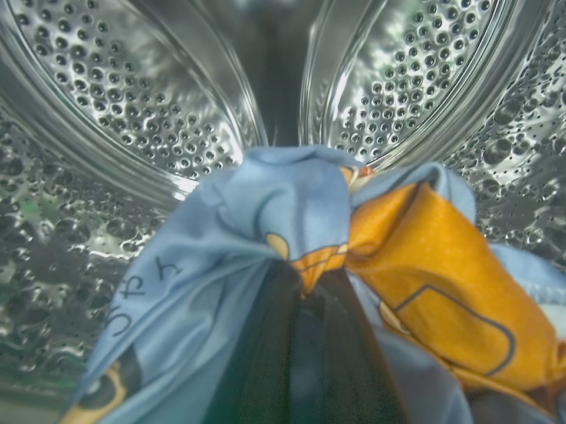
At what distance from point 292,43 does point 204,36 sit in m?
0.079

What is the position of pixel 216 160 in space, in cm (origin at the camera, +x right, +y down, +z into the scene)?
(-7.3, -5.7, 33.4)

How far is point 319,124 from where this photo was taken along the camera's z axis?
12.37 inches

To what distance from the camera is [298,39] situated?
27.1 centimetres

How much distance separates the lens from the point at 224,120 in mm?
316

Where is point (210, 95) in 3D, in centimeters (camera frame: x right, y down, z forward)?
(-7.3, -11.8, 30.1)

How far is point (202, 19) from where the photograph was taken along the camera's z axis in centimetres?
25.5

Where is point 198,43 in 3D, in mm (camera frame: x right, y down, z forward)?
(-77, -155, 270)

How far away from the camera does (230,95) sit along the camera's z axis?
303mm

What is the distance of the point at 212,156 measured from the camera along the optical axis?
1.087ft

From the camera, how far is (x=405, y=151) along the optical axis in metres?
0.317

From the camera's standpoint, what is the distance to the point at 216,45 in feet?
0.893

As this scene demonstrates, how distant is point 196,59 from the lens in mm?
279
